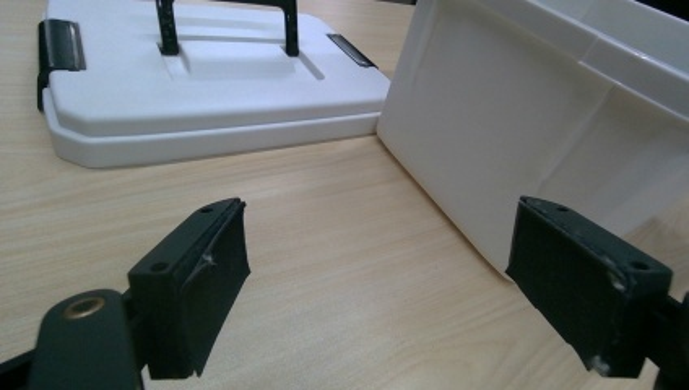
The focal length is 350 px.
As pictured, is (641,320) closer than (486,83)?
Yes

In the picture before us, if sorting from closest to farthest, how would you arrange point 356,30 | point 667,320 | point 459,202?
1. point 667,320
2. point 459,202
3. point 356,30

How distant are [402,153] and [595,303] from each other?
20.7 centimetres

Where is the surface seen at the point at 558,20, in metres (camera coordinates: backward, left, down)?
(-0.158, -0.096, -0.079)

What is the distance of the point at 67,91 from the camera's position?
7.83 inches

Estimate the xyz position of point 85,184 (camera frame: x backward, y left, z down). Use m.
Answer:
(-0.195, 0.145, -0.006)

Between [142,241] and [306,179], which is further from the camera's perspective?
[306,179]

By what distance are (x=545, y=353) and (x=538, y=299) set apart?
0.138 metres

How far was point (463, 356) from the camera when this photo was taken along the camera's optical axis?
181 mm

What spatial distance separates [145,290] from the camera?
0.207 ft

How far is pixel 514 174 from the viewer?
197 mm

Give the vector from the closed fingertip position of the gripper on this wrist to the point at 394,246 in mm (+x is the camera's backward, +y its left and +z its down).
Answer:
(-108, -21, 24)

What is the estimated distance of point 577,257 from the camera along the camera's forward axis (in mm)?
74

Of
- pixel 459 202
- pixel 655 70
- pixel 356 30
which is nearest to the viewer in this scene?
pixel 655 70

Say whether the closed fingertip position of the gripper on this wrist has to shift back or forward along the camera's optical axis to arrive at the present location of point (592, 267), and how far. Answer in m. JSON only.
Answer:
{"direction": "back", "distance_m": 0.043}

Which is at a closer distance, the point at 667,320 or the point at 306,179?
the point at 667,320

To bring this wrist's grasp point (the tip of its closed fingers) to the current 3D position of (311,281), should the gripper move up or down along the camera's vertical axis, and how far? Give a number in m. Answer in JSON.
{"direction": "down", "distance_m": 0.039}

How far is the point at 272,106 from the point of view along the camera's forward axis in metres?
0.240

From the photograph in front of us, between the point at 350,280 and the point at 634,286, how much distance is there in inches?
5.73

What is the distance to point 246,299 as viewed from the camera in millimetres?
173

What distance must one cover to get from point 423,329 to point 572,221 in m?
0.123

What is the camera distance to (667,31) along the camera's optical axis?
0.917 feet

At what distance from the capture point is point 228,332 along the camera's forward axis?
0.525ft

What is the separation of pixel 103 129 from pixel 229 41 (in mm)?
131

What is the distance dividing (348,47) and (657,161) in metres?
0.259

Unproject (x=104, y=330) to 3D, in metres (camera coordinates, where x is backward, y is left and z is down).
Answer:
(-0.055, 0.038, 0.021)

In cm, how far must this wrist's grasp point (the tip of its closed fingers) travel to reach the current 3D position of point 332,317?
8.6
